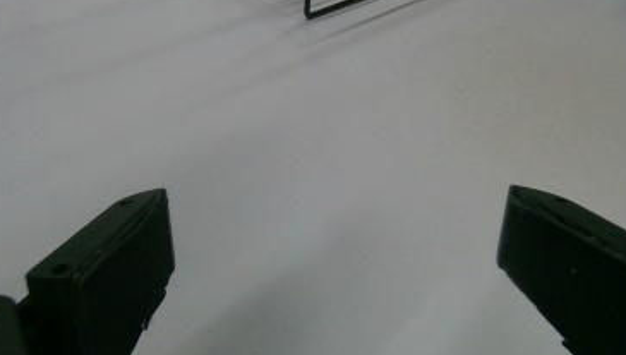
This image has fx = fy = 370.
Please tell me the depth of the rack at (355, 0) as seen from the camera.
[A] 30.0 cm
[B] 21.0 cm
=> [A] 30.0 cm
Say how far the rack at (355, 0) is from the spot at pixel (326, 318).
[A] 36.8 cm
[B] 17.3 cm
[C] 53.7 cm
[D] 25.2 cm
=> [D] 25.2 cm
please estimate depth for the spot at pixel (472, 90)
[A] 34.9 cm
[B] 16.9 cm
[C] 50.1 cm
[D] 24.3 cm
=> [D] 24.3 cm
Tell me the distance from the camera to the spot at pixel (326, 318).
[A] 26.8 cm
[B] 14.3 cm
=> [B] 14.3 cm
